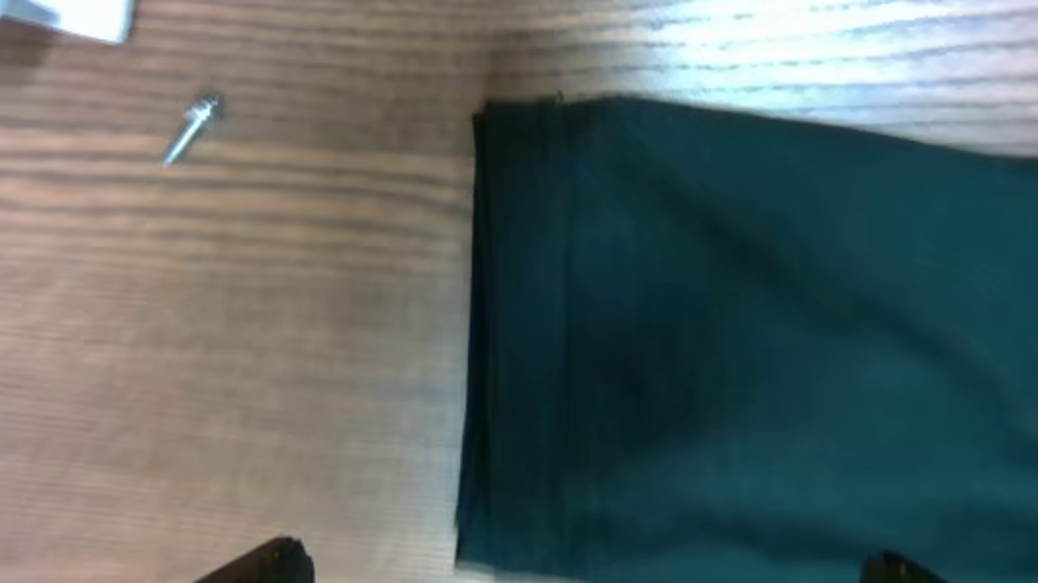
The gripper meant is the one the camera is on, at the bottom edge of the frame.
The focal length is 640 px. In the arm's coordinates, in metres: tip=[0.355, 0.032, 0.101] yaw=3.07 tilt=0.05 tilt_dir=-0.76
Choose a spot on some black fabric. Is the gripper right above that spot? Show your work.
Black fabric: at (841, 351)
Going straight down, the gripper lands at: (598, 322)
Offset right in the picture ≈ 0.070 m
Offset up in the picture ≈ -0.005 m
Picture right, in the arm's axes = (cos(yaw), sin(yaw)) = (cos(3.07), sin(3.07)) = (-0.997, 0.072)
Picture up, in the arm's axes = (-sin(yaw), cos(yaw)) = (-0.072, -0.997)
Move = offset right * picture right + offset up * picture up = 0.070 * (-0.997, 0.072) + (-0.005) * (-0.072, -0.997) = (-0.069, 0.010) m
Goal = tip + move = (0.355, 0.032) + (-0.069, 0.010) = (0.286, 0.042) m
Length of the move = sqrt((-0.069)^2 + 0.010^2) = 0.070 m
Lined up (within 0.02 m)? 0.070 >= 0.02, so no
